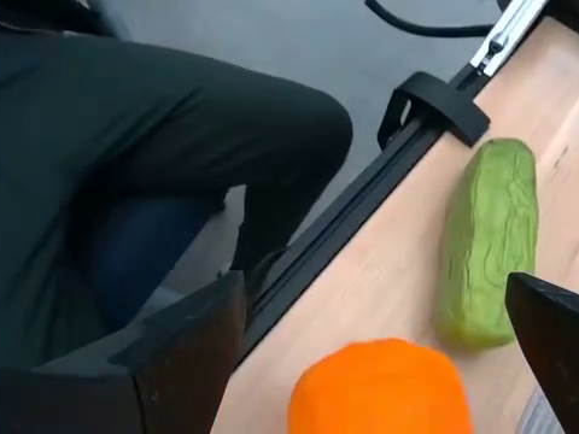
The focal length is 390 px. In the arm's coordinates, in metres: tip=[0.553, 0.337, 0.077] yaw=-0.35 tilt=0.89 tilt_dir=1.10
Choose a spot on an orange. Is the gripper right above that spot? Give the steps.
Orange: pixel (381, 387)
Going straight down, the gripper lands at: (342, 347)
Error right in the picture ~ 0.003 m
Error up in the picture ~ -0.025 m
Picture right, in the arm's axes = (cos(yaw), sin(yaw)) = (cos(-0.35), sin(-0.35)) = (0.939, -0.343)
Picture up, in the arm's axes = (-sin(yaw), cos(yaw)) = (0.343, 0.939)
Move = error right * picture right + error up * picture up = 0.003 * (0.939, -0.343) + (-0.025) * (0.343, 0.939) = (-0.006, -0.025) m
Goal = tip + move = (0.553, 0.337) + (-0.006, -0.025) = (0.547, 0.312) m
Length of the move = sqrt((-0.006)**2 + (-0.025)**2) = 0.026 m
Lined up (within 0.02 m)? 0.026 >= 0.02, so no
